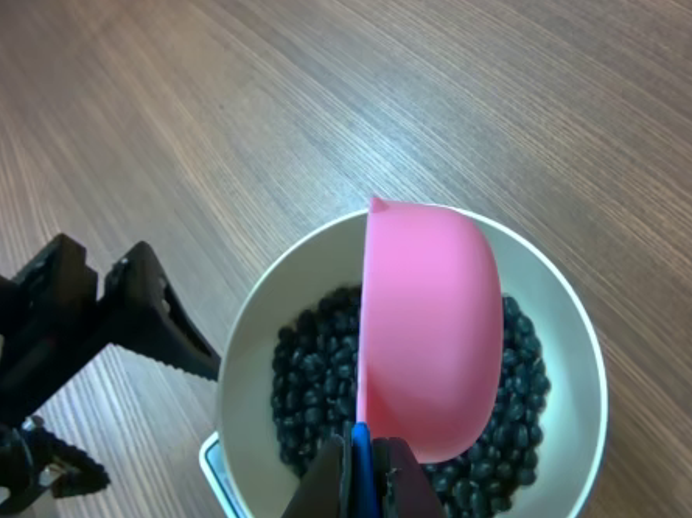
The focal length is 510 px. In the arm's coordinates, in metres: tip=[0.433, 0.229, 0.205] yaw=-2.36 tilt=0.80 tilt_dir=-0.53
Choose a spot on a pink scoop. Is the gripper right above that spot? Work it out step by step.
Pink scoop: at (429, 315)
Going straight down, the gripper lands at: (367, 462)
Error right in the picture ~ 0.010 m
Error up in the picture ~ 0.033 m
Picture right, in the arm's axes = (cos(yaw), sin(yaw)) = (cos(-2.36), sin(-2.36)) = (-0.710, -0.704)
Picture up, in the arm's axes = (-sin(yaw), cos(yaw)) = (0.704, -0.710)
Move = error right * picture right + error up * picture up = 0.010 * (-0.710, -0.704) + 0.033 * (0.704, -0.710) = (0.016, -0.030) m
New position = tip + move = (0.433, 0.229) + (0.016, -0.030) = (0.449, 0.199) m
Distance to move = sqrt(0.016**2 + (-0.030)**2) = 0.034 m
Lined up (within 0.02 m)? 0.034 >= 0.02, so no
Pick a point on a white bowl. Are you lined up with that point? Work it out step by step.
White bowl: at (319, 265)
Going straight down, the gripper lands at: (367, 462)
Error right in the picture ~ -0.060 m
Error up in the picture ~ 0.092 m
Picture right, in the arm's axes = (cos(yaw), sin(yaw)) = (cos(-2.36), sin(-2.36)) = (-0.710, -0.704)
Picture up, in the arm's axes = (-sin(yaw), cos(yaw)) = (0.704, -0.710)
Move = error right * picture right + error up * picture up = -0.060 * (-0.710, -0.704) + 0.092 * (0.704, -0.710) = (0.107, -0.023) m
New position = tip + move = (0.433, 0.229) + (0.107, -0.023) = (0.540, 0.206) m
Distance to move = sqrt(0.107**2 + (-0.023)**2) = 0.109 m
Lined up (within 0.02 m)? 0.109 >= 0.02, so no
